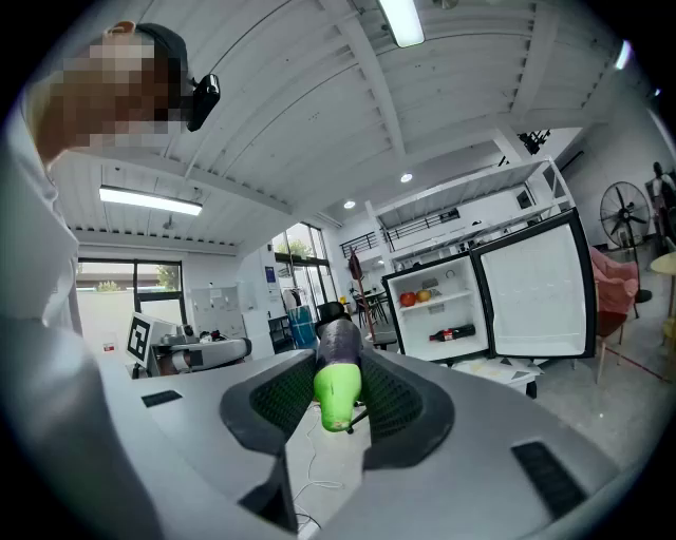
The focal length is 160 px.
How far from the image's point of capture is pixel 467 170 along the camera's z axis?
3.223 metres

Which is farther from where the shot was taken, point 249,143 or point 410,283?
point 249,143

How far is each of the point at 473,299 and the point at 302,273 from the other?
5.205 m

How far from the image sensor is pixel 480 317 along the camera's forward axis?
21.44 inches

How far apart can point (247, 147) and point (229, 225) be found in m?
1.663

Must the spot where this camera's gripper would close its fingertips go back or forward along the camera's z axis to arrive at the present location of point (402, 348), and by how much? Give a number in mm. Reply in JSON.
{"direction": "forward", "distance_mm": 566}

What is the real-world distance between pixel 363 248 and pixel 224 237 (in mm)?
5035

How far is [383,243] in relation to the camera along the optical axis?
1.356m

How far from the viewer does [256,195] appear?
6.348ft

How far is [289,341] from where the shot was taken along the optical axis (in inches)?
147.96

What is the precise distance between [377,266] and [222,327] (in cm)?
546.1

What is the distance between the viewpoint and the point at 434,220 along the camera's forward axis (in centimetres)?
568.3

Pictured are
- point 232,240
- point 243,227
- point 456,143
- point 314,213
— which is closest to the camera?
point 456,143

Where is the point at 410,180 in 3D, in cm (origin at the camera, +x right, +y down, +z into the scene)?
(208.1, -259.9, 407.9)

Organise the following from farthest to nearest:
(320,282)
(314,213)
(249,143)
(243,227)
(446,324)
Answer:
(320,282)
(243,227)
(314,213)
(249,143)
(446,324)

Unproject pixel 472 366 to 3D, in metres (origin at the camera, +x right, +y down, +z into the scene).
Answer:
(0.549, 0.398, 0.481)

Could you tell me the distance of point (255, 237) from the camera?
3.041 metres

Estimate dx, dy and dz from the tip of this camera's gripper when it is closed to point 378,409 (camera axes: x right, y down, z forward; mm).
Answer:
(30, 30, -31)

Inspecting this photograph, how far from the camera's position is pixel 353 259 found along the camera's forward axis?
1.701m

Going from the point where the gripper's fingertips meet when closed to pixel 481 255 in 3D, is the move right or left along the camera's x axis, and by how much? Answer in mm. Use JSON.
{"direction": "right", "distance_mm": 539}

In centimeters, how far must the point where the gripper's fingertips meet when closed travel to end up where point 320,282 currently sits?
597.6

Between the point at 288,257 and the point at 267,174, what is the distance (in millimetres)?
3482

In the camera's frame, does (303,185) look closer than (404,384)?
No

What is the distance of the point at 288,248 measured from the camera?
5.156 metres

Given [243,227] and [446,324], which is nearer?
[446,324]

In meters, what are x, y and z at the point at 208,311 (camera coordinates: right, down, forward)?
(-2.196, 0.707, 2.215)

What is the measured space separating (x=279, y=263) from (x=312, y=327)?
86.89 inches
